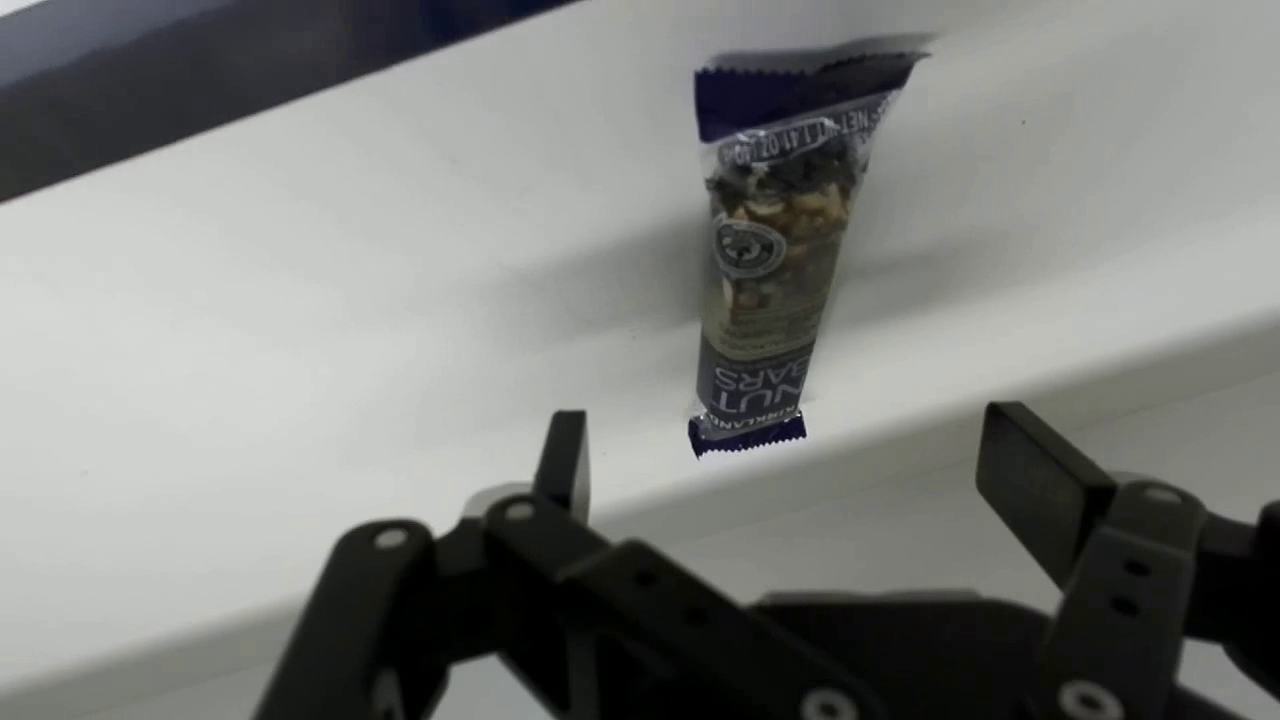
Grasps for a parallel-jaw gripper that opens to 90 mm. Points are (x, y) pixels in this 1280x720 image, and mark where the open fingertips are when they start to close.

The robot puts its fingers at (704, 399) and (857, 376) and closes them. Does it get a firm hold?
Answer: No

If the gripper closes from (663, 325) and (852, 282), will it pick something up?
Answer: Yes

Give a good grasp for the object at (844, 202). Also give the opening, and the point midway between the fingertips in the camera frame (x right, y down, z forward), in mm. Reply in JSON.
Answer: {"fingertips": [[664, 320], [848, 285]], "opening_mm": 55, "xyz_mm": [32, -14, 209]}

